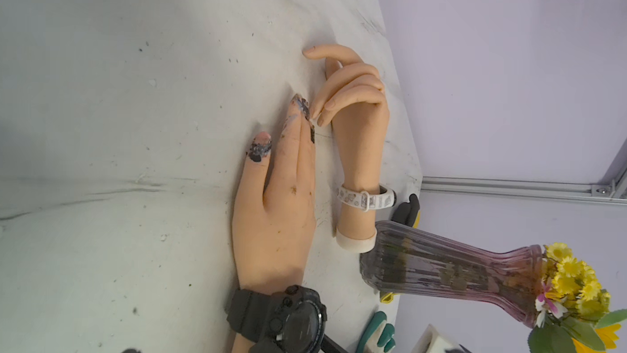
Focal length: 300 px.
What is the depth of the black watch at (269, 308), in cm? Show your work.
Physical size ~ 7.1 cm
Edges: (234, 292), (323, 335)
Apparent size = sqrt((323 - 234)**2 + (335 - 292)**2) = 99 px
Distance from the camera = focal length * physical size / apparent size = 300 * 7.1 / 99 = 21.5 cm
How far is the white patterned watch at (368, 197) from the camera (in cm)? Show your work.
Physical size ~ 6.0 cm
Edges: (339, 199), (394, 197)
Apparent size = sqrt((394 - 339)**2 + (199 - 197)**2) = 55 px
Distance from the camera = focal length * physical size / apparent size = 300 * 6.0 / 55 = 32.7 cm
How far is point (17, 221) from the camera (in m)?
0.126
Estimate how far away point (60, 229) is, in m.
0.139
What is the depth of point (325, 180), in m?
0.354
